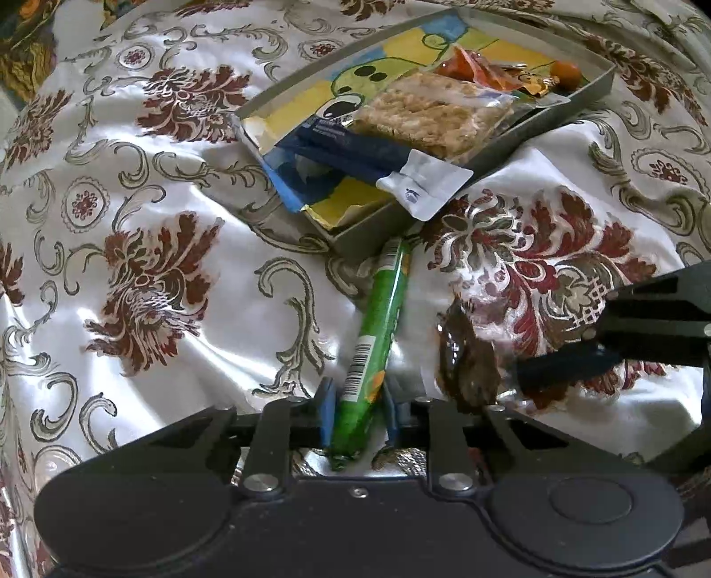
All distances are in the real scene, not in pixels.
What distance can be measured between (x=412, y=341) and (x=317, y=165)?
0.151 meters

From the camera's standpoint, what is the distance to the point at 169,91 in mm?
319

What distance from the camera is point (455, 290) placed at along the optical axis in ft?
0.583

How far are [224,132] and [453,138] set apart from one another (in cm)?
27.6

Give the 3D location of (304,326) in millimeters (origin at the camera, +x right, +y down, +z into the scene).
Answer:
(-31, 11, 184)

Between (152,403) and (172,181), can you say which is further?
(172,181)

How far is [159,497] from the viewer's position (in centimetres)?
4.8

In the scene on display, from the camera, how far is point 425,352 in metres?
0.161

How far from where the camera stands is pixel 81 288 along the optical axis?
256 millimetres

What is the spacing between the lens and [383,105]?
20.3 cm

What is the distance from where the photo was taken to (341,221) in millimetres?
188

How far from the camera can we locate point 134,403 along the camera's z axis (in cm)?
17.0

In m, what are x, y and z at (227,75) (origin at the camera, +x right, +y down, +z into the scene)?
(-0.179, -0.312, 0.343)

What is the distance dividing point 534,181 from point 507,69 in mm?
136

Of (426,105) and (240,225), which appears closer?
(426,105)

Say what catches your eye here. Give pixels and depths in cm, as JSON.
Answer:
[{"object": "brown crinkled packet", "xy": [466, 369], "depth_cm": 15.0}, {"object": "puffed-rice bar", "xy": [426, 115], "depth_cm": 18.7}, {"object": "blue packet", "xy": [356, 146], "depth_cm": 20.2}, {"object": "long green snack stick", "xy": [377, 329], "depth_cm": 16.6}, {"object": "grey box", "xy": [368, 226], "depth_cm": 19.1}]

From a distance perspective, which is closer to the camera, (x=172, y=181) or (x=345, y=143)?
(x=345, y=143)

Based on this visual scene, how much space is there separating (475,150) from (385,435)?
16.8cm
